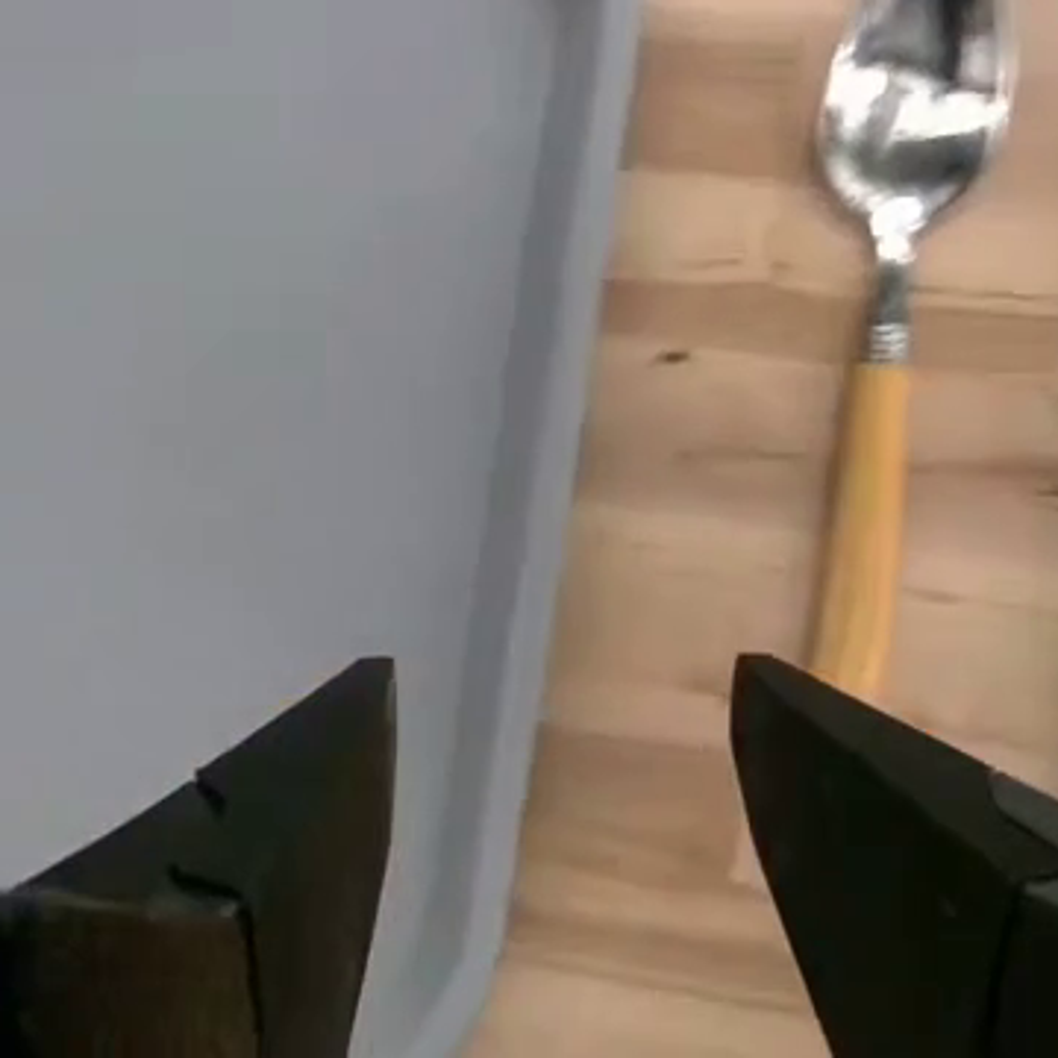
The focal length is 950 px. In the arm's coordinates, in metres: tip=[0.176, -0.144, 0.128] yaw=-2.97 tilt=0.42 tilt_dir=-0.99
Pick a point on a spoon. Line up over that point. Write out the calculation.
Spoon: pixel (921, 83)
Going straight down, the gripper lands at: (619, 615)
Error right in the picture ≈ 0.076 m
Error up in the picture ≈ 0.135 m
Picture right, in the arm's axes = (cos(yaw), sin(yaw)) = (cos(-2.97), sin(-2.97)) = (-0.985, -0.171)
Picture up, in the arm's axes = (-sin(yaw), cos(yaw)) = (0.171, -0.985)
Move = error right · picture right + error up · picture up = 0.076 · (-0.985, -0.171) + 0.135 · (0.171, -0.985) = (-0.052, -0.146) m
New position = tip + move = (0.176, -0.144) + (-0.052, -0.146) = (0.124, -0.290) m
Length of the move = √((-0.052)² + (-0.146)²) = 0.155 m
Lined up before moving (within 0.02 m)? 0.155 ≥ 0.02, so no
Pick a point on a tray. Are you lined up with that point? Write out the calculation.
Tray: pixel (66, 304)
Going straight down, the gripper lands at: (619, 615)
Error right in the picture ≈ -0.159 m
Error up in the picture ≈ 0.089 m
Picture right, in the arm's axes = (cos(yaw), sin(yaw)) = (cos(-2.97), sin(-2.97)) = (-0.985, -0.171)
Picture up, in the arm's axes = (-sin(yaw), cos(yaw)) = (0.171, -0.985)
Move = error right · picture right + error up · picture up = -0.159 · (-0.985, -0.171) + 0.089 · (0.171, -0.985) = (0.172, -0.060) m
New position = tip + move = (0.176, -0.144) + (0.172, -0.060) = (0.348, -0.204) m
Length of the move = √(0.172² + (-0.060)²) = 0.182 m
Lined up (within 0.02 m)? 0.182 ≥ 0.02, so no
